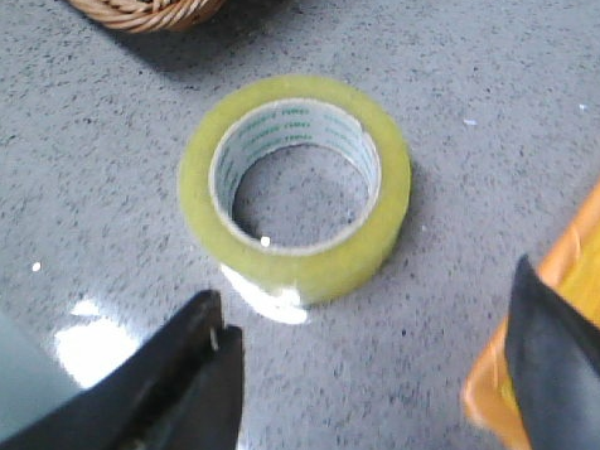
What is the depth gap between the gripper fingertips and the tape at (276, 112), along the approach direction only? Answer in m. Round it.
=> 0.21 metres
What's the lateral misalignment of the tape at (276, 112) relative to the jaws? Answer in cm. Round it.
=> 5 centimetres to the left
